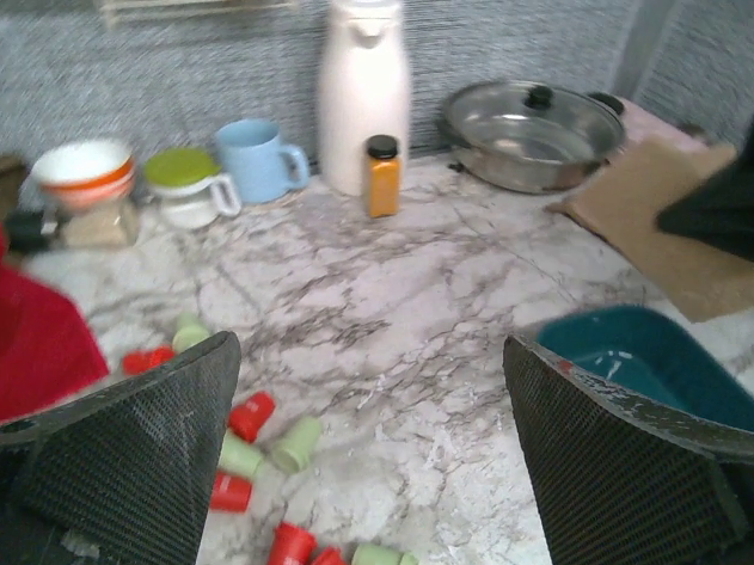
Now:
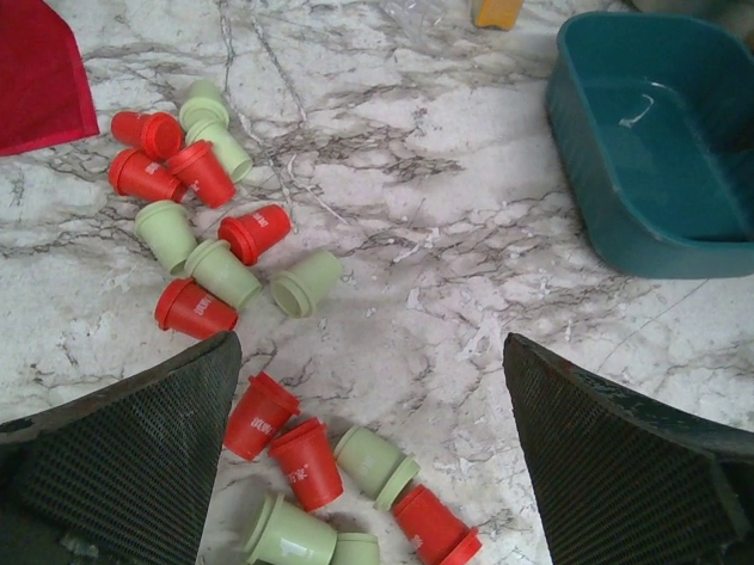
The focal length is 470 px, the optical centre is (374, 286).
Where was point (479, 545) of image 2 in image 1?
out of view
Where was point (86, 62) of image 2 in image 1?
[90, 321]
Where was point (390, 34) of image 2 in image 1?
[311, 239]
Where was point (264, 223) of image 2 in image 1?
[256, 408]
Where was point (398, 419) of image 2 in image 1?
[393, 530]
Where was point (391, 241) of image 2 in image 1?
[351, 394]
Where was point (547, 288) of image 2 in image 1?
[475, 395]
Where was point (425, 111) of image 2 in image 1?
[351, 289]
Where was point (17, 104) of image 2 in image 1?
[43, 368]
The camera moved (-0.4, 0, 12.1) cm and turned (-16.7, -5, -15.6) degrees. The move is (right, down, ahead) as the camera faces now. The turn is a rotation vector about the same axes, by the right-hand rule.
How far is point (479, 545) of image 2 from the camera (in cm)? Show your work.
In image 1: out of view, so can't triangulate
Estimated depth ≈ 24.3 cm
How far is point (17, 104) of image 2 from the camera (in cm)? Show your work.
In image 1: (43, 368)
Lens distortion: small
Corrected for the turn = (43, 368) rotated by (16.7, 5, 15.6) degrees = (104, 147)
Shift in x = 104 − 17 = 87 px
Pixels from centre = 104 − 374 = -270 px
Depth = (focal length × move right − pixels from centre × move ahead) / shift = (470 × (-0.4) − (-270) × 12.1) / 87 = (-188 − (-3267)) / 87 = 3079 / 87 = 35.4 cm
